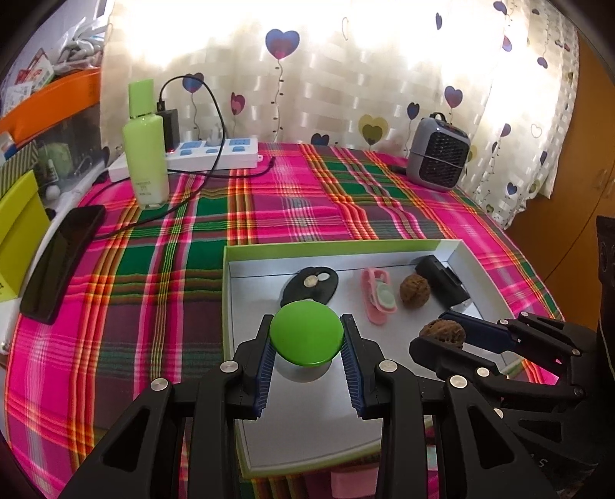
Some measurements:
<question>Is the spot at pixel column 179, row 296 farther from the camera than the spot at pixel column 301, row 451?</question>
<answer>Yes.</answer>
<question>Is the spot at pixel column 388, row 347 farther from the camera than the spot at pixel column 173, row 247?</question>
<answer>No.</answer>
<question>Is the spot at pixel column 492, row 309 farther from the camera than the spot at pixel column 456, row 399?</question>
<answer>Yes.</answer>
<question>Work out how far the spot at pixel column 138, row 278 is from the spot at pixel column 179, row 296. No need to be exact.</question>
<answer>Around 5cm, point to point.</answer>
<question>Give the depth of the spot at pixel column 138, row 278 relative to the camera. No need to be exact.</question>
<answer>The camera is 17cm from the spot at pixel column 138, row 278.</answer>
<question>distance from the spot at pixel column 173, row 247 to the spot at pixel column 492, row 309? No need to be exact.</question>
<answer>32cm</answer>
